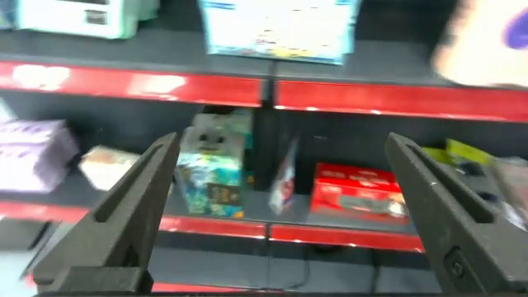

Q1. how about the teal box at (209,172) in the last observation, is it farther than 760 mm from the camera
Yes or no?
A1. No.

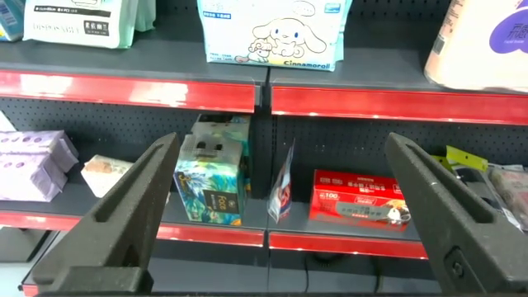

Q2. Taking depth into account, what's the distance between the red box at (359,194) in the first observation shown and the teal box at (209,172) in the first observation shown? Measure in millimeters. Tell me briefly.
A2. Roughly 340 mm.

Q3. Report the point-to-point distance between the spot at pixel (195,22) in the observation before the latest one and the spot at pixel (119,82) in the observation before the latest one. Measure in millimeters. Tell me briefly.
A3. Estimated: 204 mm.

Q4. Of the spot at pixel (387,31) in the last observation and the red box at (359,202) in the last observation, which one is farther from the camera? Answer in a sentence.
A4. It would be the red box at (359,202) in the last observation.

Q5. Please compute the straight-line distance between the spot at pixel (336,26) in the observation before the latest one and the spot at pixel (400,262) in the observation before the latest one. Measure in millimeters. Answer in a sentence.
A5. I get 944 mm.

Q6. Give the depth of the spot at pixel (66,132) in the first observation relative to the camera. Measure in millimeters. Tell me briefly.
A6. Maybe 800 mm.

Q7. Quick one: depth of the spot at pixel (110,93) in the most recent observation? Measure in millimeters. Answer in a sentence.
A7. The depth is 404 mm.

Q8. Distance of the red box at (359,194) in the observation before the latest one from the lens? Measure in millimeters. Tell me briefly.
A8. 621 mm from the camera.

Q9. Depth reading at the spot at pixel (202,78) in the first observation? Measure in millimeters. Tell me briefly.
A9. About 379 mm.

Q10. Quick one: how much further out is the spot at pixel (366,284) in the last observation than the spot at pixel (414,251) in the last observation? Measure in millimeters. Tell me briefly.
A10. 294 mm.

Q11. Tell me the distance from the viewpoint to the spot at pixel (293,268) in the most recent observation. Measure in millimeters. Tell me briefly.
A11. Depth: 992 mm.

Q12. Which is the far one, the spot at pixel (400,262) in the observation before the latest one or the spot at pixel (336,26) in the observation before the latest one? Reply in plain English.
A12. The spot at pixel (400,262) in the observation before the latest one, I'd say.

